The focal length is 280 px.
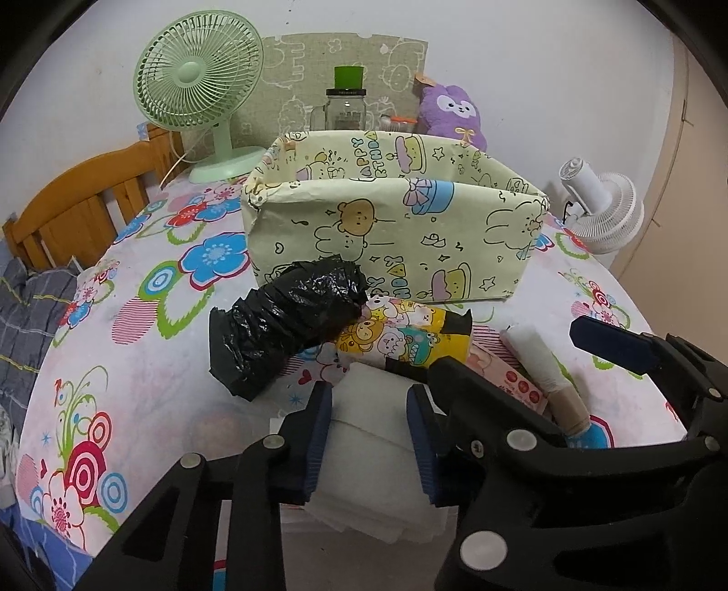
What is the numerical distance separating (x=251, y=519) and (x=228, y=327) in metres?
0.118

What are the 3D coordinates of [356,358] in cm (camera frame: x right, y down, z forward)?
(-0.6, 2.2, 15.5)

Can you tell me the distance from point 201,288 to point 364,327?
156 millimetres

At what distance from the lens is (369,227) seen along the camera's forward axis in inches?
5.85

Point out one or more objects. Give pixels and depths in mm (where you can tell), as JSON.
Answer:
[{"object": "green fan", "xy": [196, 91]}, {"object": "yellow cartoon tissue pack", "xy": [401, 341], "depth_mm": 153}, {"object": "wooden headboard", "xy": [82, 200]}, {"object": "white folded cloth", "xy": [368, 409], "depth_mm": 112}, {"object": "floral table", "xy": [150, 387], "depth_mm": 149}]

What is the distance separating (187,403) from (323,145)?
0.249 meters

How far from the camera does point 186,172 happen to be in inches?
18.14

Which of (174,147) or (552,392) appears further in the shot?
(174,147)

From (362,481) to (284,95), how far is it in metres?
0.669

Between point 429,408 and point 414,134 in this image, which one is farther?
point 414,134

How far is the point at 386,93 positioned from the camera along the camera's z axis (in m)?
0.475

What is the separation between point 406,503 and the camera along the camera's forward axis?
8.1 cm

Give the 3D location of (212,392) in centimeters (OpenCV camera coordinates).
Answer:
(-9.8, 4.7, 15.3)

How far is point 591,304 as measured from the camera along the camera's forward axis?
0.229m

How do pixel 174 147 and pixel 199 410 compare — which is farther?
pixel 174 147

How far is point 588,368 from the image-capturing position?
17.6 cm

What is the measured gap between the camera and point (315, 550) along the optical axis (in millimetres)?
99

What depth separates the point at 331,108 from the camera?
1.263 ft
